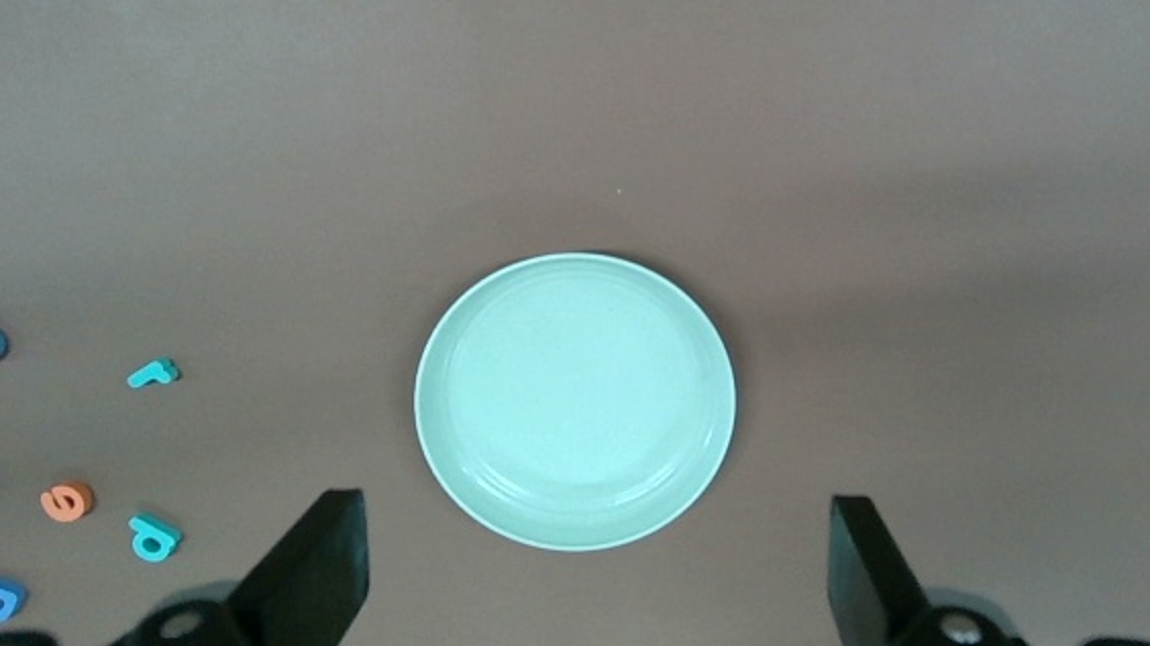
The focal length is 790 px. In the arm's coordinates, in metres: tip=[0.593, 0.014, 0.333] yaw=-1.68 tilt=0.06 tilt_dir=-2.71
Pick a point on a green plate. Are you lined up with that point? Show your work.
Green plate: pixel (573, 400)
Going straight down, the gripper lands at: (619, 233)
Gap right in the picture: about -0.031 m
Gap up in the picture: about -0.109 m
Picture right, in the arm's axes = (cos(yaw), sin(yaw)) = (cos(-1.68), sin(-1.68)) = (-0.109, -0.994)
Picture up, in the arm's axes = (-sin(yaw), cos(yaw)) = (0.994, -0.109)
Move = gap right * picture right + gap up * picture up = -0.031 * (-0.109, -0.994) + (-0.109) * (0.994, -0.109) = (-0.105, 0.043) m
Target = tip + move = (0.593, 0.014) + (-0.105, 0.043) = (0.488, 0.057) m
Length of the move = sqrt((-0.105)^2 + 0.043^2) = 0.113 m
Lined up (within 0.02 m)? 0.113 >= 0.02, so no
